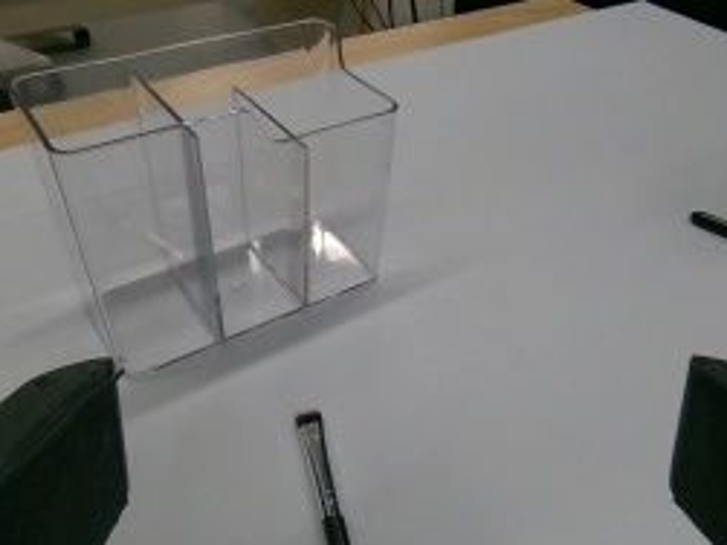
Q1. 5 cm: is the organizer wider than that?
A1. yes

